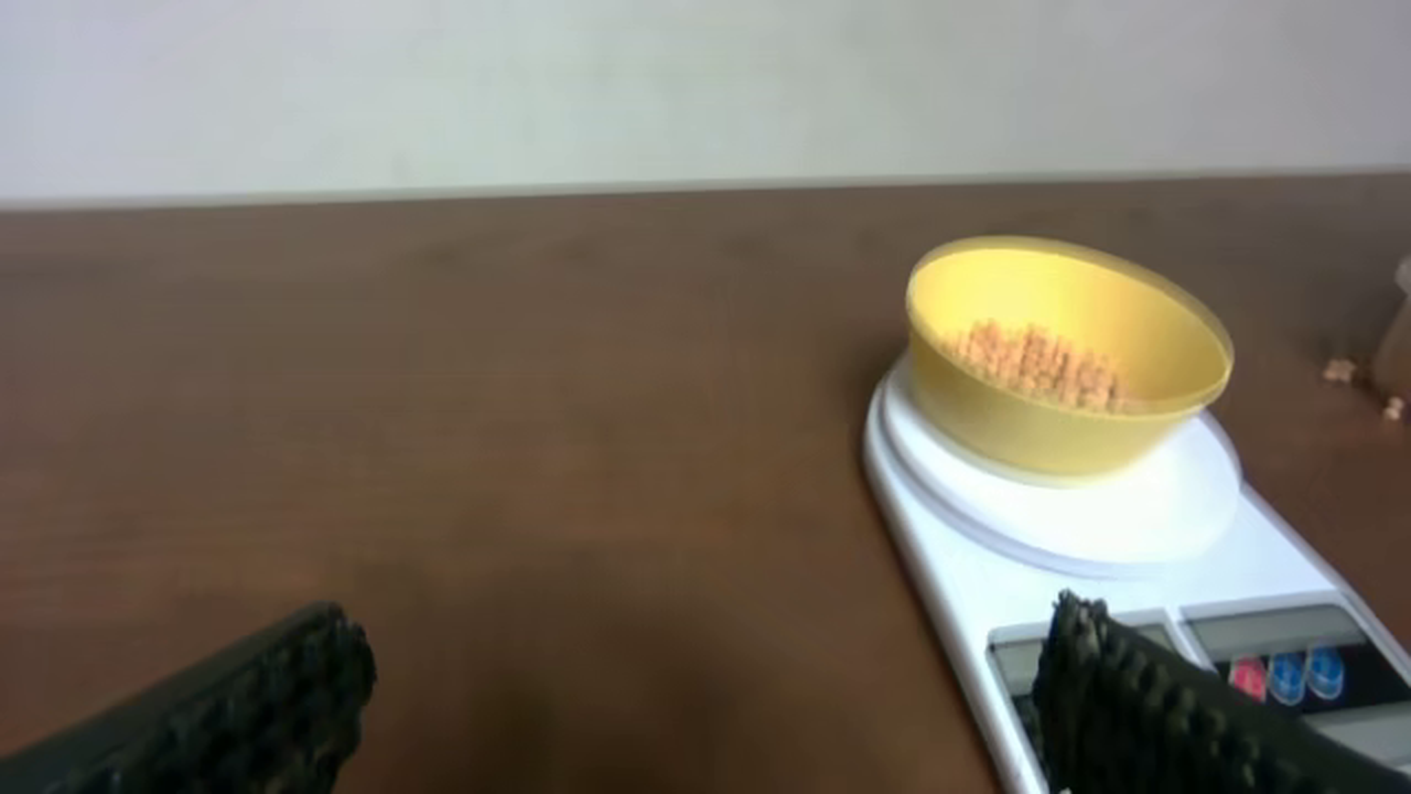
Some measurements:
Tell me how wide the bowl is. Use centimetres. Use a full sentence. The real width of the bowl is roughly 11.3 centimetres.
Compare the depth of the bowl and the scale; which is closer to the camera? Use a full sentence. Between the bowl and the scale, the one that comes first in depth is the scale.
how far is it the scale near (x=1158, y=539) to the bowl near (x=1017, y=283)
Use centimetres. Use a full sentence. From the scale near (x=1158, y=539) to the bowl near (x=1017, y=283) it is 12.3 centimetres.
